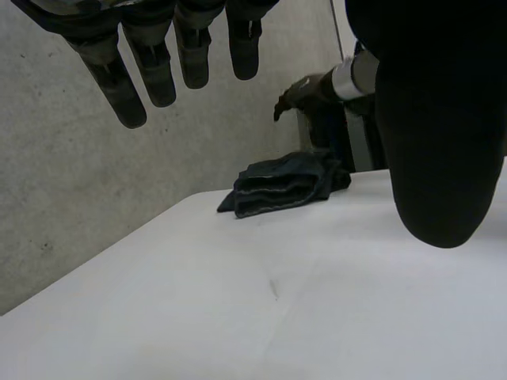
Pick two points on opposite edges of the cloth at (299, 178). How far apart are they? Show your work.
Physical span ≈ 27.1 cm
Edge pixels: (227, 196), (342, 168)
Span in the image = √((342 - 227)² + (196 - 168)²) = 118 px
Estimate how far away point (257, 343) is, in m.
0.316
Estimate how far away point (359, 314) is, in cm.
31.2
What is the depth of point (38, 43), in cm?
65.4
